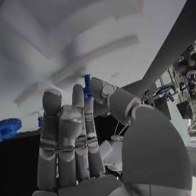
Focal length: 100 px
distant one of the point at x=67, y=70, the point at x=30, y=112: point at x=30, y=112
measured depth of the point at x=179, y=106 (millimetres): 2944
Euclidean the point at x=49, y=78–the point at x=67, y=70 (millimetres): 24
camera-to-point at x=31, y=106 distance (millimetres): 140
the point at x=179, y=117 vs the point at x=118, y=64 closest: point at x=118, y=64
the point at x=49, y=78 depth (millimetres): 109
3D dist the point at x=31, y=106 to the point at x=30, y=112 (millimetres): 30
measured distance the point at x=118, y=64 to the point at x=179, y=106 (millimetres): 4312
